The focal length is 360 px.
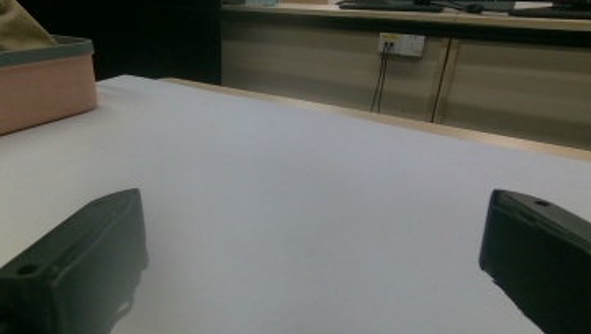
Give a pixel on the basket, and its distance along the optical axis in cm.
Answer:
(12, 94), 38.8 cm

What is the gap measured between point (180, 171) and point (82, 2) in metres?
0.883

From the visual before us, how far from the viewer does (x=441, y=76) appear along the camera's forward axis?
1430mm

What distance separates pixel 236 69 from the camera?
1.758m

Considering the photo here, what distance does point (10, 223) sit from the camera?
0.831ft

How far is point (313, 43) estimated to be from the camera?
1557 millimetres

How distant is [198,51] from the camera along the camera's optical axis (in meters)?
1.338

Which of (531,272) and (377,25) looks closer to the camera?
(531,272)

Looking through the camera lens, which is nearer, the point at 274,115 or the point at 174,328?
the point at 174,328

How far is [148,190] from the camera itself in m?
0.300

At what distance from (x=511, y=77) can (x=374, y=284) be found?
4.656 ft

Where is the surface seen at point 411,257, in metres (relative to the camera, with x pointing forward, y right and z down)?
(0.234, 0.076, 0.060)

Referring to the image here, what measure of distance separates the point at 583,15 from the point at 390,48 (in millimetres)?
627

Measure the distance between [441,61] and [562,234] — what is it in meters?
1.490

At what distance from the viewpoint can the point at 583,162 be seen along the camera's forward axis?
37.5 centimetres

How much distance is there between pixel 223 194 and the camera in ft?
0.983

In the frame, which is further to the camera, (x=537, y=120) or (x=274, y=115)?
(x=537, y=120)

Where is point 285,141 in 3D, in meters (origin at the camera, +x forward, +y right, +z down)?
(0.404, -0.012, -0.029)
